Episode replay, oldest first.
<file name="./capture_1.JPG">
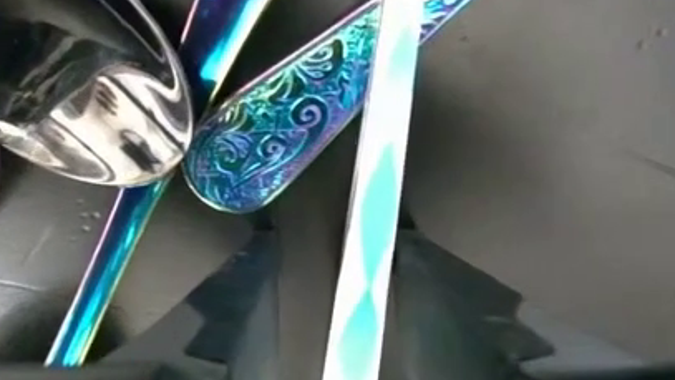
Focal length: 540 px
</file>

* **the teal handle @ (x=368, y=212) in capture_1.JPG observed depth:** 0.091 metres.
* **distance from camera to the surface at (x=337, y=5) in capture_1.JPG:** 0.087 metres.
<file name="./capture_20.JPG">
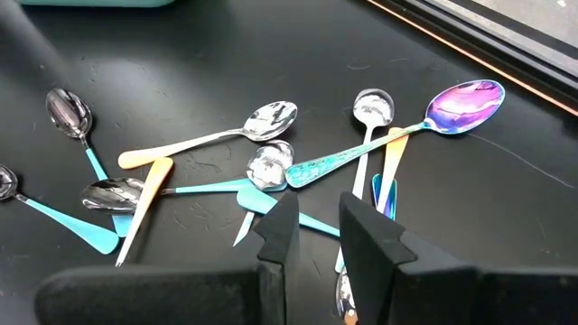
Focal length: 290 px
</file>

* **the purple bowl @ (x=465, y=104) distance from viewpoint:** 0.255 metres.
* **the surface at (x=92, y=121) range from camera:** 0.298 metres.
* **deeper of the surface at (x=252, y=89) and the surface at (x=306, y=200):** The surface at (x=252, y=89).
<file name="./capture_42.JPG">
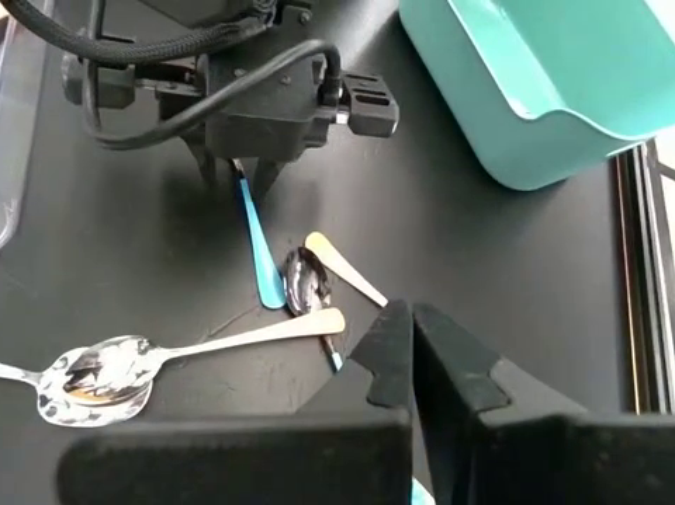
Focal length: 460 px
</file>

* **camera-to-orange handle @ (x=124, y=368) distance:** 0.261 metres.
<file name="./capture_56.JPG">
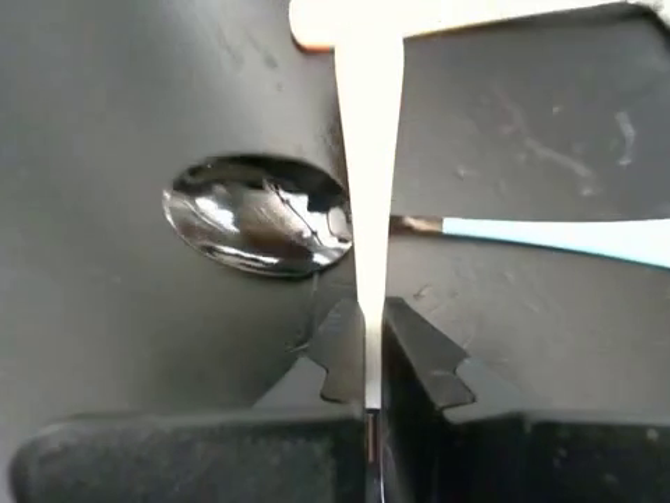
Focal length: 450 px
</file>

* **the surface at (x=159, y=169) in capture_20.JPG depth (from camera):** 0.260 metres.
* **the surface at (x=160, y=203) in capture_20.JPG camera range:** 0.257 metres.
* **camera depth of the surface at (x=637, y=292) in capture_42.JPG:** 0.432 metres.
